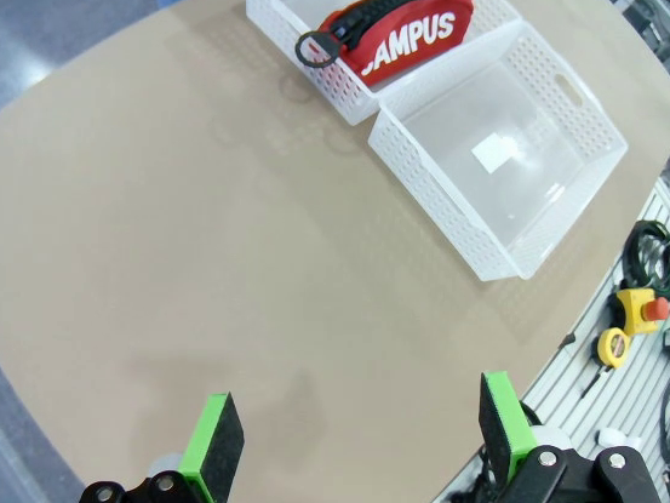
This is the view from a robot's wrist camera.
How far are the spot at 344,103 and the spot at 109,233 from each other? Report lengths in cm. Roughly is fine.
Roughly 26 cm
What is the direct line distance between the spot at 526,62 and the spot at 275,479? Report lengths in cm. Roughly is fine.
Roughly 57 cm
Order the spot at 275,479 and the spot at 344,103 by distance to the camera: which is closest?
The spot at 275,479
